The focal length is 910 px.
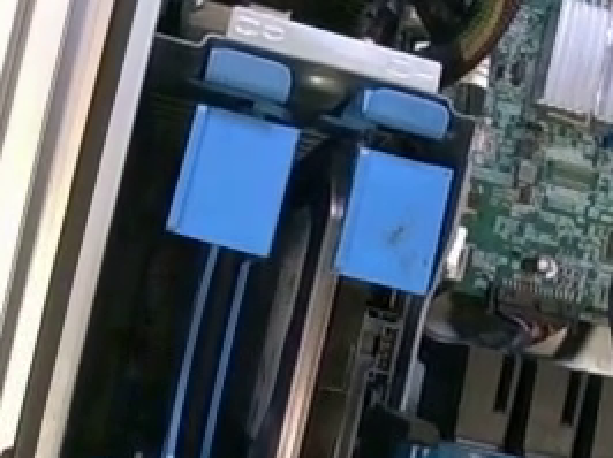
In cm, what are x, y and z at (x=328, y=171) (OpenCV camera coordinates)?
(0.5, -1.2, 20.0)

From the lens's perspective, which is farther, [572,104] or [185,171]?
[572,104]

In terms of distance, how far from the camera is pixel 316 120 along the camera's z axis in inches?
7.97

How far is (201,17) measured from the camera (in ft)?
0.712

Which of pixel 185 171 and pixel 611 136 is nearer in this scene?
pixel 185 171

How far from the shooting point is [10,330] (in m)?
0.324

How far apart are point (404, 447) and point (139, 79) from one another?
88mm

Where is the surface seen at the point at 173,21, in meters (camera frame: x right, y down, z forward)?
(-0.032, -0.049, 0.220)

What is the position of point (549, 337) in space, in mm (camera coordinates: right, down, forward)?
(90, 40, 335)

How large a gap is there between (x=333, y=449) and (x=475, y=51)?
0.424ft

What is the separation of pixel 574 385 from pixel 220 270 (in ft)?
0.370

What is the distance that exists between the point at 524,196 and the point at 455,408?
0.371 ft

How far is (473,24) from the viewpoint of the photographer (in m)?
0.261

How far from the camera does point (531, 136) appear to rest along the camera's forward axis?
0.340 m

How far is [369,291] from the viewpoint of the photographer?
0.190 m

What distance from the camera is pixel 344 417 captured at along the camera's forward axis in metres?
0.187

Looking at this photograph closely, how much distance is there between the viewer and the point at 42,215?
329mm

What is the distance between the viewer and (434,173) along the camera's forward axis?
7.38 inches

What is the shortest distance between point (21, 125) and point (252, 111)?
0.534ft

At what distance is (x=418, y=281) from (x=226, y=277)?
0.048 metres
